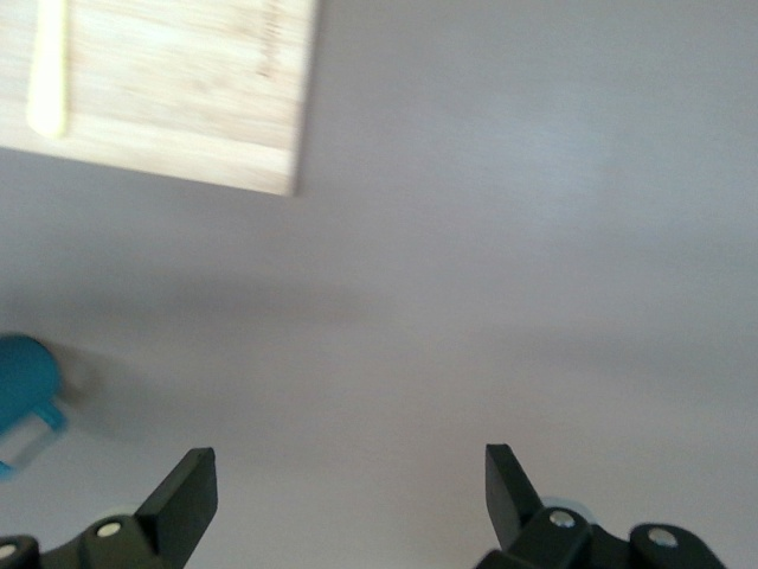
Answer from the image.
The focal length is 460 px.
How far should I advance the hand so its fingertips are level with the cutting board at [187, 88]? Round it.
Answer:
21 centimeters
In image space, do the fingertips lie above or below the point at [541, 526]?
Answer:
above
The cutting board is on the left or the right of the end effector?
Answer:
left
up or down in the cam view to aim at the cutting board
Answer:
up
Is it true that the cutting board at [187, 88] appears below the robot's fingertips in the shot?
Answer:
no
